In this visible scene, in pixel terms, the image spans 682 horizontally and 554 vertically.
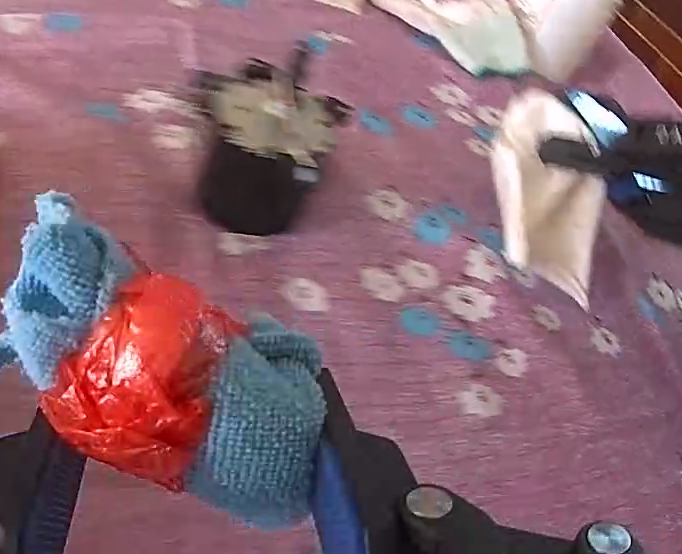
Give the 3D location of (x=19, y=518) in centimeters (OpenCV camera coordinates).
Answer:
(-4.1, 3.4, 7.0)

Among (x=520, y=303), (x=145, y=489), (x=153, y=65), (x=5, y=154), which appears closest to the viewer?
(x=145, y=489)

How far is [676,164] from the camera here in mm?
274

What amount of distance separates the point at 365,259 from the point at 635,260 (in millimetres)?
206

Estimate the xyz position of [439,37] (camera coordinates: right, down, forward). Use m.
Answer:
(0.087, -0.191, 0.474)

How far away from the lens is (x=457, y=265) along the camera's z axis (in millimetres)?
322

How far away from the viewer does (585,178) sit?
32.8 centimetres

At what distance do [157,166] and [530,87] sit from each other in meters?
0.336

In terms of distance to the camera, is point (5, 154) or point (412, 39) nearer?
point (5, 154)

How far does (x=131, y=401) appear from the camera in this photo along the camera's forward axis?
88 mm

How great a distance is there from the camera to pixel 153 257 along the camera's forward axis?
262 millimetres

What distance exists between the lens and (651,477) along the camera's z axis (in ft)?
0.885

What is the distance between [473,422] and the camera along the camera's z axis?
259 millimetres

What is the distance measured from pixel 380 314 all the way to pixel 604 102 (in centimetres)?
37.3

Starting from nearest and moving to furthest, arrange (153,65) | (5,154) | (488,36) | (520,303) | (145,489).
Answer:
(145,489) < (5,154) < (520,303) < (153,65) < (488,36)

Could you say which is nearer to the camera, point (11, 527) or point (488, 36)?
point (11, 527)

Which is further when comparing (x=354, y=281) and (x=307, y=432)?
(x=354, y=281)

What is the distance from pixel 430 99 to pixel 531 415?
0.810 feet

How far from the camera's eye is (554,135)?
1.068 ft

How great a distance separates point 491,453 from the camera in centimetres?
25.2

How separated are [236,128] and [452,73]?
25.9 centimetres

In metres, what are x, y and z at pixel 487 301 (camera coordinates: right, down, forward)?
(0.076, 0.013, 0.311)

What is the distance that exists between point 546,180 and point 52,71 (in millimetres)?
293
